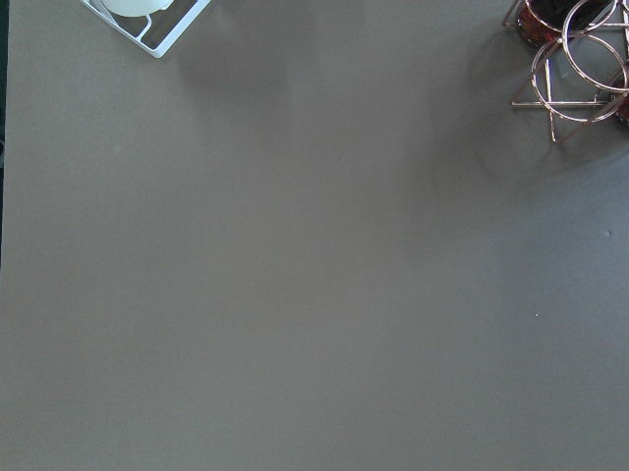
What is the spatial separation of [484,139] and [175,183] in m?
0.31

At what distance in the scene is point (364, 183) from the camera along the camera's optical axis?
17.96 inches

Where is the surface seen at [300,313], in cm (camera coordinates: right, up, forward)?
(-1.4, -7.2, 43.8)

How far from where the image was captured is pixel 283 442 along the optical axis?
42.0cm

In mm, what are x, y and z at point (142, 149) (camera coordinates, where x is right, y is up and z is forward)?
(-178, 91, 470)

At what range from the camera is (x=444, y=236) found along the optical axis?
0.45 metres

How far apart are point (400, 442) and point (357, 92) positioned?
13.50 inches

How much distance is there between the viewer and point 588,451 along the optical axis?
1.344 ft

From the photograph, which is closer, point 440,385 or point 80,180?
point 440,385

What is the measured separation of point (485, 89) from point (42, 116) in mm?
461

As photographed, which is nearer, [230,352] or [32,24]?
[230,352]

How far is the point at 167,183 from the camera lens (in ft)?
1.52

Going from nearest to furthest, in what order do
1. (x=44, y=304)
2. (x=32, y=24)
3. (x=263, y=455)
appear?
1. (x=263, y=455)
2. (x=44, y=304)
3. (x=32, y=24)

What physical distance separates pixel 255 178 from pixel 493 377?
0.30m

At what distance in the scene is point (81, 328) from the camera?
1.452 feet

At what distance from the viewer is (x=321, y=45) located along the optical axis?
1.581ft

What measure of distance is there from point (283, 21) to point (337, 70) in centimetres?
8.1

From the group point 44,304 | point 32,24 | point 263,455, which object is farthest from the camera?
point 32,24

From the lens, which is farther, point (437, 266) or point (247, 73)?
point (247, 73)

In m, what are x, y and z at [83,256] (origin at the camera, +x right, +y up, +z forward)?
(-0.230, -0.018, 0.454)

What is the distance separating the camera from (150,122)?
474 millimetres

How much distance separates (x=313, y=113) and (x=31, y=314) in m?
0.34

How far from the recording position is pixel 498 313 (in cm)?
43.2
